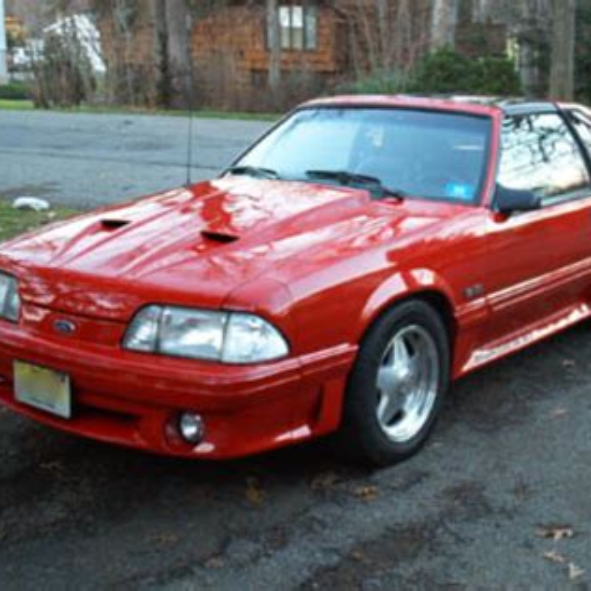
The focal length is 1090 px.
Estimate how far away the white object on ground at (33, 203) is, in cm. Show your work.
Endpoints: (12, 201), (50, 206)
Real size ≈ 36.2 cm
Size in the image = sqrt((50 - 12)^2 + (206 - 201)^2) = 38 px
Depth = focal length * real size / size in the image = 1090 * 36.2 / 38 = 1038.4 cm
